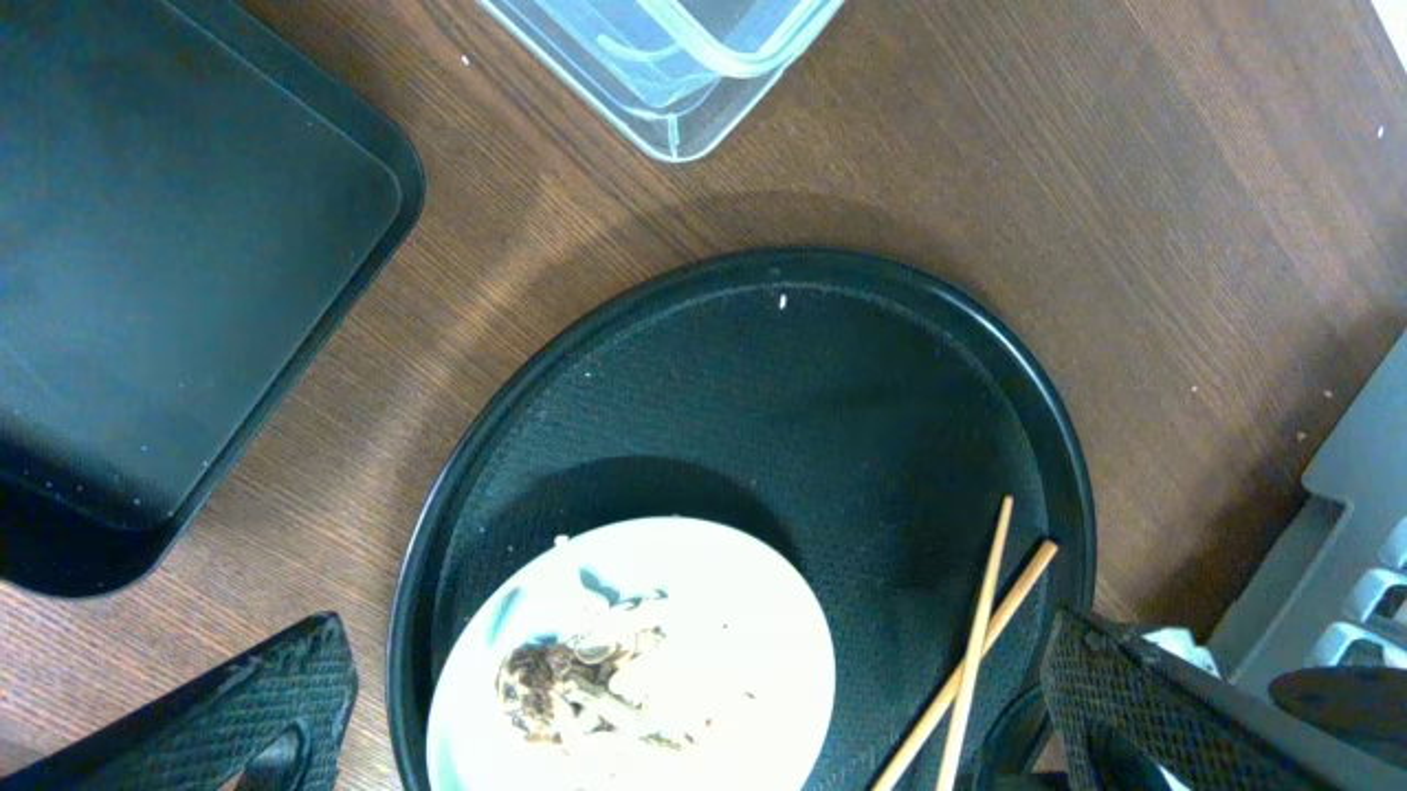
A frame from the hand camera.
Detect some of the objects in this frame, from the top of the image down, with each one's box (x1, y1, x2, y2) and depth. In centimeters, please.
clear plastic container: [481, 0, 844, 163], 29.4 cm
black rectangular tray: [0, 0, 424, 595], 25.6 cm
round black tray: [387, 250, 1095, 791], 35.6 cm
wooden chopstick: [937, 497, 1013, 791], 40.2 cm
white plate: [426, 516, 835, 791], 33.7 cm
wooden chopstick: [871, 541, 1057, 791], 39.9 cm

